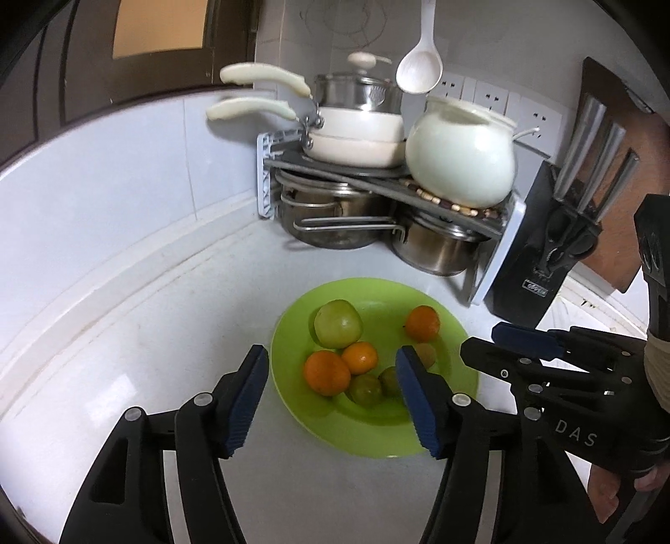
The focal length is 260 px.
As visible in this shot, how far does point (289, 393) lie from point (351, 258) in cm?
24.9

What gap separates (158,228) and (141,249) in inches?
1.63

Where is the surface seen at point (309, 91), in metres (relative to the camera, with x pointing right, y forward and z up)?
(-0.033, 0.291, 0.275)

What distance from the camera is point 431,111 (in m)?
0.244

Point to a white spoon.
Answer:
(421, 62)

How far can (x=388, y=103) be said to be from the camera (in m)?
0.305

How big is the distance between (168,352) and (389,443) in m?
0.245

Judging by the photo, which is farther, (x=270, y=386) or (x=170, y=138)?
(x=170, y=138)

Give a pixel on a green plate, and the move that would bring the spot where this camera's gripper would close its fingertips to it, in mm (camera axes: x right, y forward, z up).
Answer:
(399, 439), offset (57, 54, -98)

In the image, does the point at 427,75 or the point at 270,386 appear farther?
the point at 427,75

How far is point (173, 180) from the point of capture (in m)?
0.299

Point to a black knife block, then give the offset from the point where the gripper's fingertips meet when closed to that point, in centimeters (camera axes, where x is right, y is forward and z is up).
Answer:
[540,246], offset (26.9, 11.8, 8.2)

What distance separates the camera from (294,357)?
242mm

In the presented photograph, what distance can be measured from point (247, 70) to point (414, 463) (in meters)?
0.473

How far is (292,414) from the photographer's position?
193 mm

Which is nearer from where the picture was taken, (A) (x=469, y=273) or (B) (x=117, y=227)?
(B) (x=117, y=227)

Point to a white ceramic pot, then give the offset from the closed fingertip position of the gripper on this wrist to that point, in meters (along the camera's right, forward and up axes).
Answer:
(460, 155), offset (0.142, 0.104, 0.177)

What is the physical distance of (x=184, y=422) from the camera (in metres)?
0.062

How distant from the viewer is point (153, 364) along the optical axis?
0.734ft

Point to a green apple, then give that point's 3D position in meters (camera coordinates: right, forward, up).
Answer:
[338, 323], at (0.006, 0.243, -0.038)

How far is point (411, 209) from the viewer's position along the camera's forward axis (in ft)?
1.189

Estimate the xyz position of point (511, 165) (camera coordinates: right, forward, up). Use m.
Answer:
(0.216, 0.230, 0.141)

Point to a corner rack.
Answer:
[376, 175]
